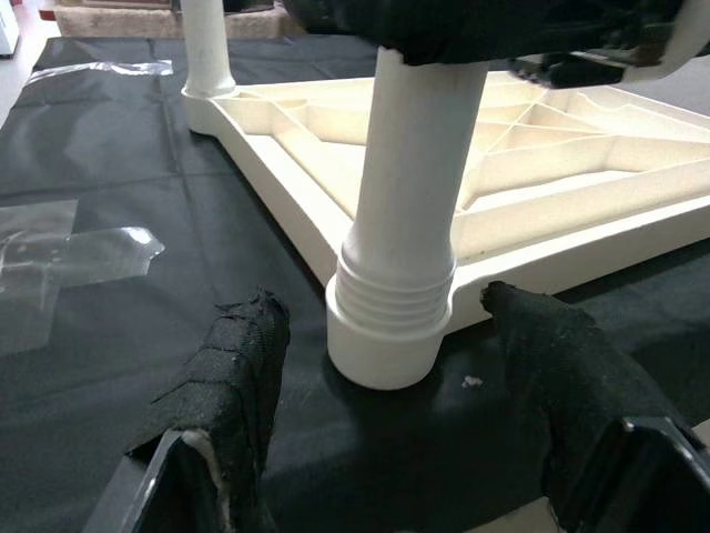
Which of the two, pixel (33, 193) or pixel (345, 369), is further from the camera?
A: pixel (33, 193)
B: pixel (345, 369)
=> A
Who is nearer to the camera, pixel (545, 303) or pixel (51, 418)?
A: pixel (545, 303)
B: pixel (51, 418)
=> A
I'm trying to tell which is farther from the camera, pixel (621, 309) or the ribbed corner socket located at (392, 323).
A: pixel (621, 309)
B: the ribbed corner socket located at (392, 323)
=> A
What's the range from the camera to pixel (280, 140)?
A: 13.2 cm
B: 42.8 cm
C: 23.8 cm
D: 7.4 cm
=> B
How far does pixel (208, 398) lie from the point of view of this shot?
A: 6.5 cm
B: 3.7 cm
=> A
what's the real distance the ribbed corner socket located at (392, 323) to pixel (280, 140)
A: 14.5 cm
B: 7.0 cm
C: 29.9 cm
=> C
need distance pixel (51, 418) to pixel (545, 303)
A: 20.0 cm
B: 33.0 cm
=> A
